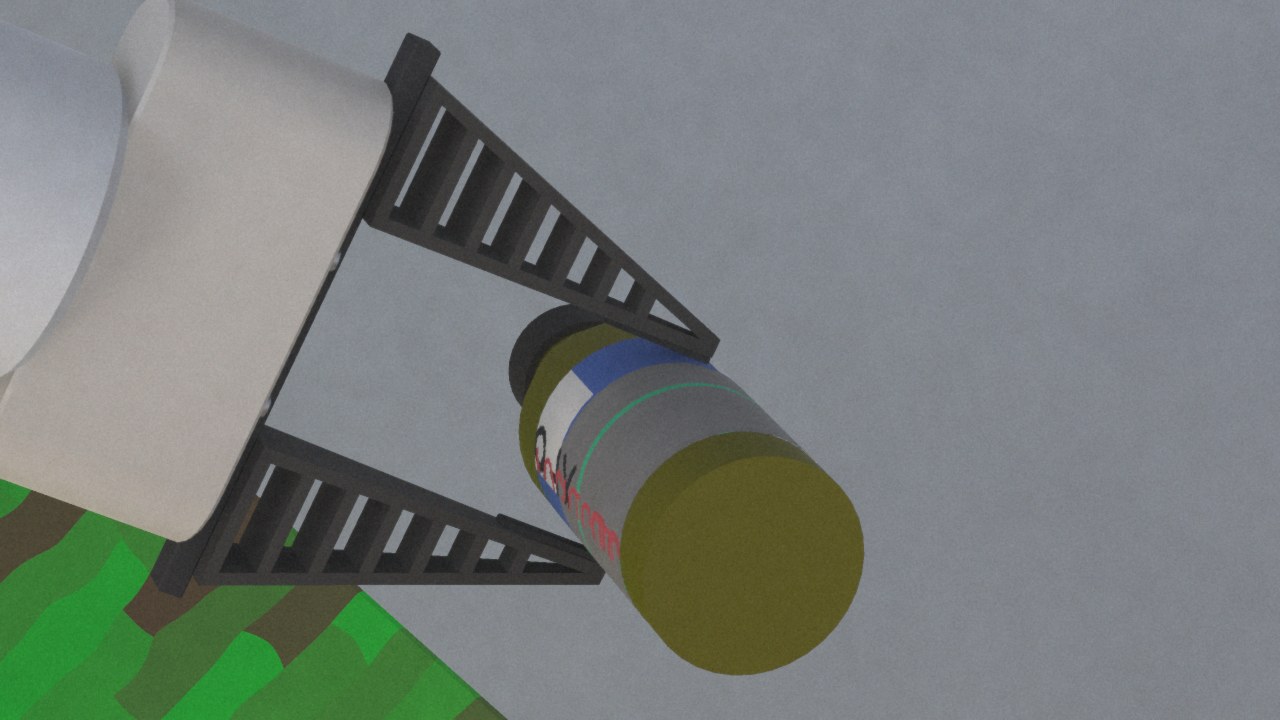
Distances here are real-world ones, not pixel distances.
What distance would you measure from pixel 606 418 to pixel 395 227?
0.062 m

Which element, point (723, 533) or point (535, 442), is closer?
point (723, 533)

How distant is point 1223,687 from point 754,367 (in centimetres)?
28.2

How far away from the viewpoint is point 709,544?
0.837m

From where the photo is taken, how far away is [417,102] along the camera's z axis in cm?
85.2

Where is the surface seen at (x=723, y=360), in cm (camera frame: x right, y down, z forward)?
(4.2, 0.0, 207.8)

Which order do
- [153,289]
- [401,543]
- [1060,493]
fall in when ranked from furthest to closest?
[1060,493]
[401,543]
[153,289]

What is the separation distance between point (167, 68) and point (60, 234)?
0.041 m

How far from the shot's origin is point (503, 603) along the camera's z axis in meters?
2.030

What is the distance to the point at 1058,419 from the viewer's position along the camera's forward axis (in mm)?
2064

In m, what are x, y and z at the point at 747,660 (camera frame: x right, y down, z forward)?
(0.022, 0.062, 0.849)

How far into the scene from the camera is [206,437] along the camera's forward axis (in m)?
0.848

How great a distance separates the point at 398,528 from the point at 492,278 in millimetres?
142

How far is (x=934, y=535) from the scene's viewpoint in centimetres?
204.2

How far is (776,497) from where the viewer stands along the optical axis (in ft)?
2.752

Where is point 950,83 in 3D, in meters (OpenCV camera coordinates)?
(0.160, -0.143, 2.134)

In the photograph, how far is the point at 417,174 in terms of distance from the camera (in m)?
0.869

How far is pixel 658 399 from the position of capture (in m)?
0.869

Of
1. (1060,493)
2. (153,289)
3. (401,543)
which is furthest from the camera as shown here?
(1060,493)

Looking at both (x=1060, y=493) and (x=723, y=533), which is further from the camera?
(x=1060, y=493)

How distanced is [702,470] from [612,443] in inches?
1.44

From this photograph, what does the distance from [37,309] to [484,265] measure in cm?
10.2
